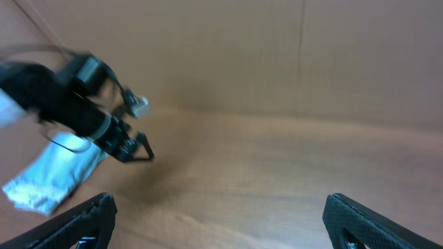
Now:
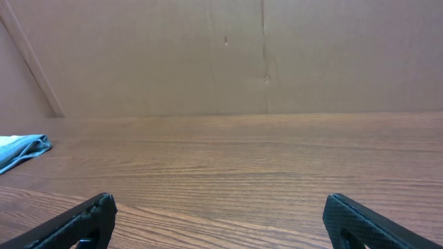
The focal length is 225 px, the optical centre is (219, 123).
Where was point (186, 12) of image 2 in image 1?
[222, 30]
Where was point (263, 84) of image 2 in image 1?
[296, 96]
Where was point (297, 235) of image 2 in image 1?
out of view
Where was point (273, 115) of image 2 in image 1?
[303, 121]
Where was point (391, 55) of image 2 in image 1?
[428, 86]
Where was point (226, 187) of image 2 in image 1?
[267, 211]
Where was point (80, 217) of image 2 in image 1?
on the gripper
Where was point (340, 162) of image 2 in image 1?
[356, 193]
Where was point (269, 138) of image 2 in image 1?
[300, 155]
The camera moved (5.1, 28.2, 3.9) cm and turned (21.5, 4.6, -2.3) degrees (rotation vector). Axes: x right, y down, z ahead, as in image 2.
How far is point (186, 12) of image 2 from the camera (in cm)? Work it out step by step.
Match in image 1: (222, 30)
Lens distortion: small
Corrected for the turn = (222, 30) rotated by (-21.5, -4.6, 2.3) degrees = (206, 119)
Disparity in y = 119 − 12 = 107 px
Pixels from centre = 119 − 123 = -4 px
Depth = (focal length × move down − pixels from centre × move ahead) ÷ disparity = (225 × 28.2 − (-4) × 3.9) ÷ 107 = (6345 − (-15.6)) ÷ 107 = 6360.6 ÷ 107 = 59.4 cm
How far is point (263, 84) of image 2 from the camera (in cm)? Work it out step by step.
Match in image 1: (296, 96)
Lens distortion: small
Corrected for the turn = (296, 96) rotated by (-21.5, -4.6, 2.3) degrees = (277, 184)
Disparity in y = 184 − 84 = 100 px
Pixels from centre = 184 − 123 = 61 px
Depth = (focal length × move down − pixels from centre × move ahead) ÷ disparity = (225 × 28.2 − 61 × 3.9) ÷ 100 = (6345 − 237.9) ÷ 100 = 6107.1 ÷ 100 = 61.1 cm
